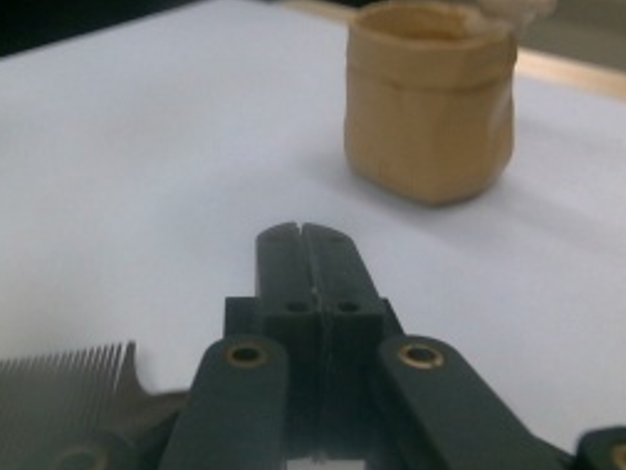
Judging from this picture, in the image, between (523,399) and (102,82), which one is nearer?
(523,399)

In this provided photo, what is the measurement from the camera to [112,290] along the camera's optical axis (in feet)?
0.727

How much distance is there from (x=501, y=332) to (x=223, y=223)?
13.1 centimetres

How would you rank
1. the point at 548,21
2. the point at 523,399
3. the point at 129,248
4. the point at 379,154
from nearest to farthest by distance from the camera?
the point at 523,399 → the point at 129,248 → the point at 379,154 → the point at 548,21

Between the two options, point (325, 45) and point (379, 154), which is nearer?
point (379, 154)

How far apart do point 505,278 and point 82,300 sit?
17.6 cm

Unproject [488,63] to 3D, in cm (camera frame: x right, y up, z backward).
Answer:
(7.3, 7.2, -23.5)

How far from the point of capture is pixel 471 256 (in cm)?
24.1

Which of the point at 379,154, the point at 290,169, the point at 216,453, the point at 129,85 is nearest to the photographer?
the point at 216,453

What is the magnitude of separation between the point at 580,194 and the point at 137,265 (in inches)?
8.52

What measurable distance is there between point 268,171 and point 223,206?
0.039 metres

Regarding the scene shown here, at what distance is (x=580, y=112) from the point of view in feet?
1.150

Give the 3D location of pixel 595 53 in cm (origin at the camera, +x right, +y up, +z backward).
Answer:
(69.3, 45.2, -141.5)

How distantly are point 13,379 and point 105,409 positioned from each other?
4.0 centimetres

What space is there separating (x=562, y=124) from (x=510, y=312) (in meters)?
0.173

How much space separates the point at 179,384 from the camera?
18.6 centimetres

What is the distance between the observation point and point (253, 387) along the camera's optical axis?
0.212ft

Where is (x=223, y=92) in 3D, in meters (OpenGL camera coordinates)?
(-0.066, 0.104, -0.387)

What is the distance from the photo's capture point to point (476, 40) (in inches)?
9.02

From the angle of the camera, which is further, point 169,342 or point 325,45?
point 325,45

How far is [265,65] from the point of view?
1.410 feet

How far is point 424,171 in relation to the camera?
0.838ft

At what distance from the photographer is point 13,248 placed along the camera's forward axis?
0.802 feet
